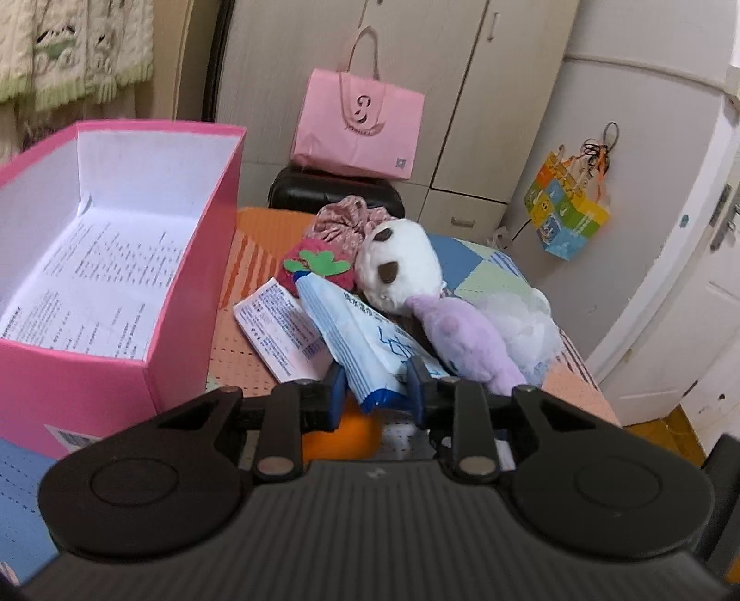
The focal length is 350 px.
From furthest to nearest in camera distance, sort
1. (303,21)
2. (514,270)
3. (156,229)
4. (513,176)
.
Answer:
(513,176) → (303,21) → (514,270) → (156,229)

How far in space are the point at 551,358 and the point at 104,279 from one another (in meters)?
0.41

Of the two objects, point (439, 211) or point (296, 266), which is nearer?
point (296, 266)

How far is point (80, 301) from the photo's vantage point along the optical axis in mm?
202

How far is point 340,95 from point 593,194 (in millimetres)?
730

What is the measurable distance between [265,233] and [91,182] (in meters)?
0.23

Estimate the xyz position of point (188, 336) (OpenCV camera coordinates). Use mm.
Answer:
(-84, 23, 138)

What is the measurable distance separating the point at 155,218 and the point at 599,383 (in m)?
1.15

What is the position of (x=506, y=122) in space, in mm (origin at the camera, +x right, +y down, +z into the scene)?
(448, -553, 1015)

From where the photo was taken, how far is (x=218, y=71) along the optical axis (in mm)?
740

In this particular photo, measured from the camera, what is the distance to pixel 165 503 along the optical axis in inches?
1.71

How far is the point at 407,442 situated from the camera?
0.20 m

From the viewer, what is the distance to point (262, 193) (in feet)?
3.27

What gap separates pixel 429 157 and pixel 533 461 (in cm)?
109.9

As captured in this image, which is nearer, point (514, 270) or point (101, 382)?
point (101, 382)

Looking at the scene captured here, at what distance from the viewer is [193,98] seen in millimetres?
921

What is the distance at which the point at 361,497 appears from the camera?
2.06 inches

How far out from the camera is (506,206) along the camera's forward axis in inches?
48.51

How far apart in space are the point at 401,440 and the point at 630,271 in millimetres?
801

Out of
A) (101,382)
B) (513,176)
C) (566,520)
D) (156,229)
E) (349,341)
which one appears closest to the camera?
(566,520)

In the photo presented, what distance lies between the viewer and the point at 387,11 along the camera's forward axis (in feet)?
2.40

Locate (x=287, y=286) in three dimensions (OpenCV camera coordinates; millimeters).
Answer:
(-70, 1, 274)
